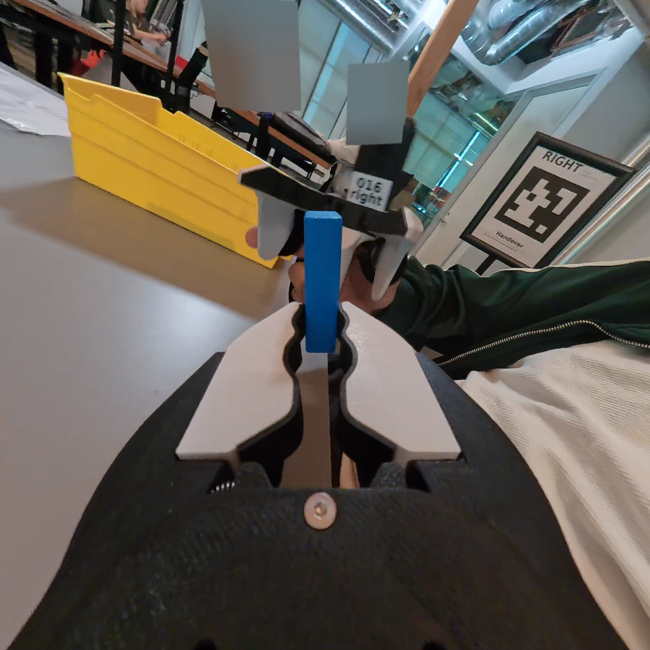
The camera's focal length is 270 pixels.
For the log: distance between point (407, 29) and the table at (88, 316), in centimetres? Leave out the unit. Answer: 578.2
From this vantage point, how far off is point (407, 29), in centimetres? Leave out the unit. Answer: 390.7
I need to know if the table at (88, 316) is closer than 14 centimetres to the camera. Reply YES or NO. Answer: NO
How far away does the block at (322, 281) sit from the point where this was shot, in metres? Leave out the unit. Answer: 0.114
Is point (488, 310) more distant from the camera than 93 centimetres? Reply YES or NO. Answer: NO
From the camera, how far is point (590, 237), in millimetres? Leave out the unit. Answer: 2245
